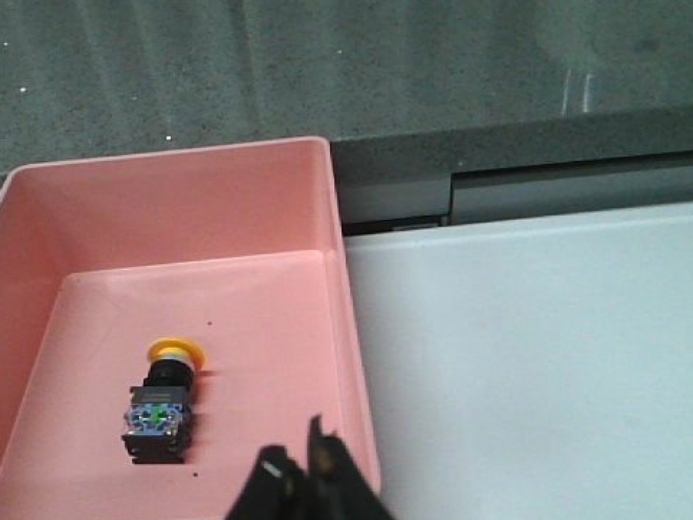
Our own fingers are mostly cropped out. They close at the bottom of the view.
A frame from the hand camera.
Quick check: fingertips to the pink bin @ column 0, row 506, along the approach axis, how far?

about 10.2 in

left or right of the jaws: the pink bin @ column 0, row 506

left

